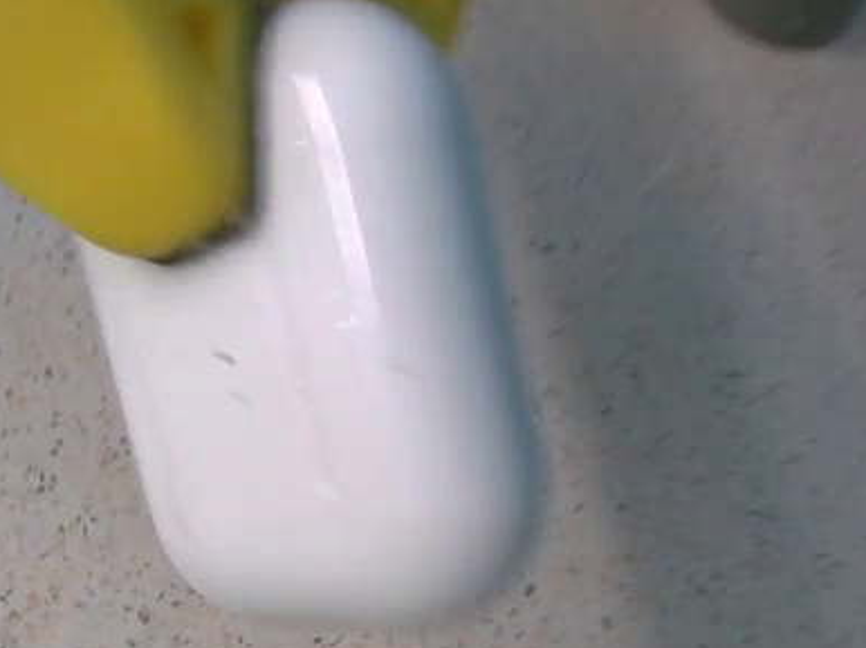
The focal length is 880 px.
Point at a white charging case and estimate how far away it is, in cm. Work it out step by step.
Position in the image: (319, 373)
Edge pixels: (258, 93), (366, 625)
Apparent span = √((366 - 258)² + (625 - 93)²) = 543 px
Actual span ≈ 4.7 cm
Distance from the camera = focal length · actual span / apparent span = 880 · 4.7 / 543 = 7.6 cm
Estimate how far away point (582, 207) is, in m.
0.357
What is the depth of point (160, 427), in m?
0.084
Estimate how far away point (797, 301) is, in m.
0.349
